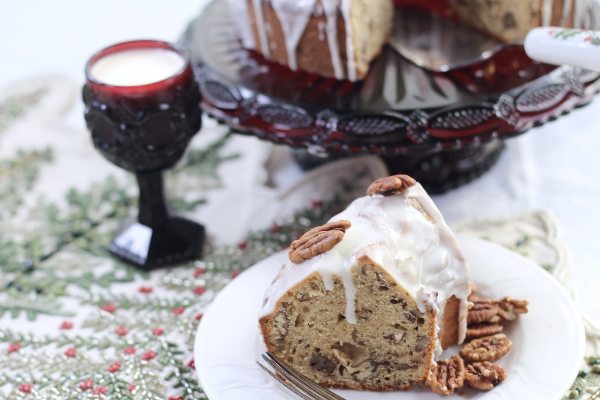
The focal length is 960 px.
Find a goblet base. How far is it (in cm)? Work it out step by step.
Position in the image: (159, 243)
Opposite edges: (108, 248), (203, 238)
Apparent size = √((203 - 108)² + (248 - 238)²) = 96 px
Physical size ≈ 5.5 cm
Depth = focal length · physical size / apparent size = 960 · 5.5 / 96 = 55.0 cm
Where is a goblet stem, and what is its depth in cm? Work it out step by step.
Position in the image: (152, 199)
Opposite edges: (149, 172), (155, 226)
Apparent size = √((155 - 149)² + (226 - 172)²) = 54 px
Physical size ≈ 3.2 cm
Depth = focal length · physical size / apparent size = 960 · 3.2 / 54 = 56.9 cm
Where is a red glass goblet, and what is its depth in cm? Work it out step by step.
Position in the image: (146, 139)
Opposite edges: (135, 42), (162, 265)
Apparent size = √((162 - 135)² + (265 - 42)²) = 225 px
Physical size ≈ 12.3 cm
Depth = focal length · physical size / apparent size = 960 · 12.3 / 225 = 52.5 cm
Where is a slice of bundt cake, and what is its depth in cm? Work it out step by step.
Position in the image: (371, 292)
Opposite edges: (300, 371), (441, 214)
Apparent size = √((441 - 300)² + (371 - 214)²) = 211 px
Physical size ≈ 9.5 cm
Depth = focal length · physical size / apparent size = 960 · 9.5 / 211 = 43.2 cm
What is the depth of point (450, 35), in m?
0.614
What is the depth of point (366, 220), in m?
0.434
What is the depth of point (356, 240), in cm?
42.4
